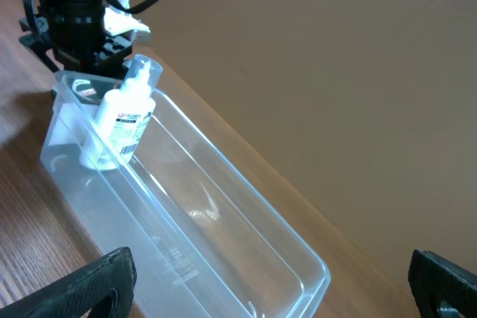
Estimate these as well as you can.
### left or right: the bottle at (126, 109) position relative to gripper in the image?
left

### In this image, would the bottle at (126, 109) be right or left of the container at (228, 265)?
left

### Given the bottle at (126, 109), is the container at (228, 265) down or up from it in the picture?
down

